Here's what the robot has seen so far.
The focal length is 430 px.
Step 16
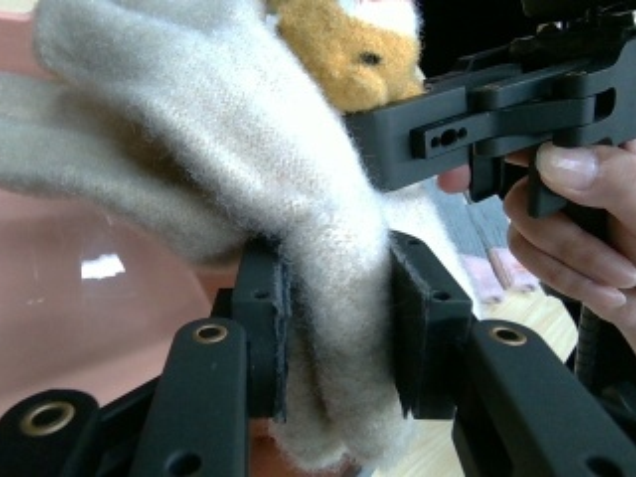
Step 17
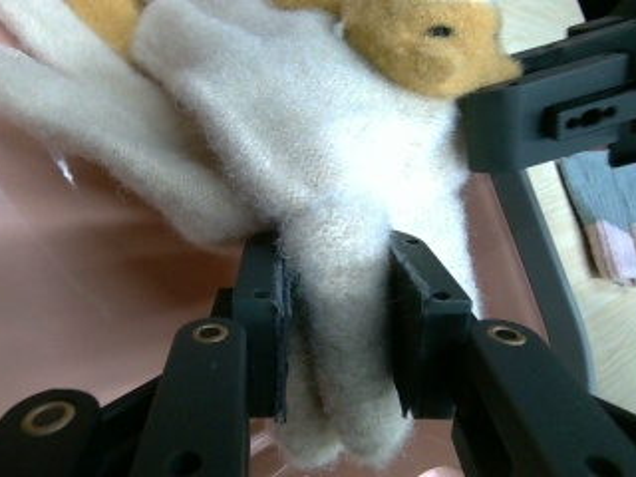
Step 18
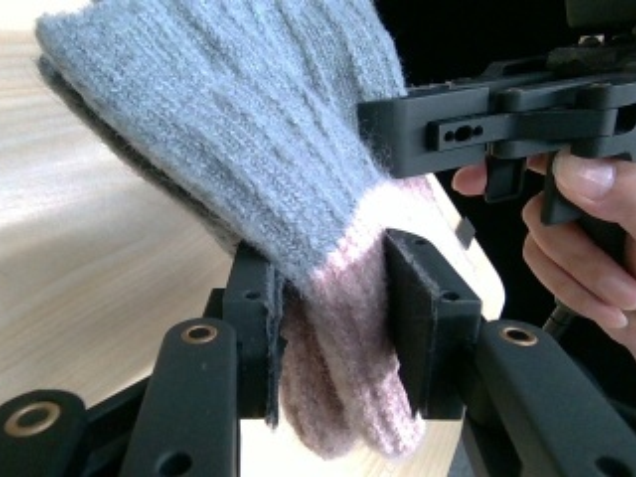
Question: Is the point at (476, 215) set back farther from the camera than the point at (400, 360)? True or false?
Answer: true

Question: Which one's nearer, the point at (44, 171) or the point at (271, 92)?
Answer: Going with the point at (271, 92).

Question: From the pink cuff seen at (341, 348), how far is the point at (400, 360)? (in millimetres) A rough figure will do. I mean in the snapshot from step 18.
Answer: Close to 13 mm.

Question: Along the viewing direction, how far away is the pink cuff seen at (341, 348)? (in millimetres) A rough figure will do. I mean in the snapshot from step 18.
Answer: The camera is 90 mm from the pink cuff seen at (341, 348).

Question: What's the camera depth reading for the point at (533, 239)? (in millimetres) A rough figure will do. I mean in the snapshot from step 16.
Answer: It's roughly 195 mm from the lens.

